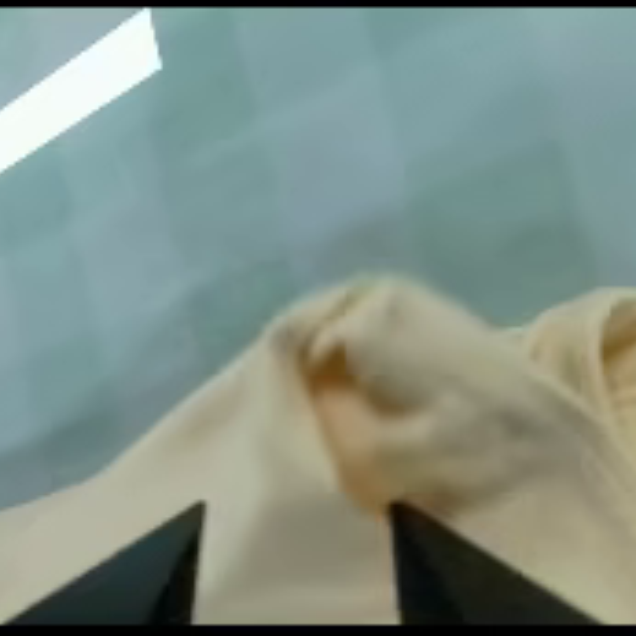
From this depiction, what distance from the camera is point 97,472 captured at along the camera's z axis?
10.67 inches

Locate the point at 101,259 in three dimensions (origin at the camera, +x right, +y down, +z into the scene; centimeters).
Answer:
(-7.1, -1.9, 27.4)

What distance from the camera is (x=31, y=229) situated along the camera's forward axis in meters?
0.289

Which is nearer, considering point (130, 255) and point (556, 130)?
point (556, 130)

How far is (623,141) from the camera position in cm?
19.3

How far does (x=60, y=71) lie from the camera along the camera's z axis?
28.5 cm

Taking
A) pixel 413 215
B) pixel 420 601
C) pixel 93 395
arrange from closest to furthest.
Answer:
1. pixel 420 601
2. pixel 413 215
3. pixel 93 395

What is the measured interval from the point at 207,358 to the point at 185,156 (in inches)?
2.42

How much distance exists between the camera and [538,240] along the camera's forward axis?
202 millimetres

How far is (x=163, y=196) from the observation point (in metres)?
0.261

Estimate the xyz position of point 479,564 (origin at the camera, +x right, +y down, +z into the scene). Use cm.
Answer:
(3.0, 4.6, 15.6)

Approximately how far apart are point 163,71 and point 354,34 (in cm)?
6.6

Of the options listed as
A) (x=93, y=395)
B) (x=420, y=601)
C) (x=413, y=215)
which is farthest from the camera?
(x=93, y=395)

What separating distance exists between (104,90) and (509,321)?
153 mm

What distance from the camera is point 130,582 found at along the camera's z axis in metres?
0.144

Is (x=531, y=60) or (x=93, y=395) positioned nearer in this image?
(x=531, y=60)

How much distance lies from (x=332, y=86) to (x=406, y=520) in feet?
0.386

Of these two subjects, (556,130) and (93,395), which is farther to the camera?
(93,395)

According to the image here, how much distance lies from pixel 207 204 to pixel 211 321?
1.38 inches

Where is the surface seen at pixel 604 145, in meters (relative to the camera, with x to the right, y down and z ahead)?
(0.064, -0.039, 0.195)

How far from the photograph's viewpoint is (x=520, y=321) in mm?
204

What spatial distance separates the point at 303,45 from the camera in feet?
0.774

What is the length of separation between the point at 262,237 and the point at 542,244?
0.262 feet
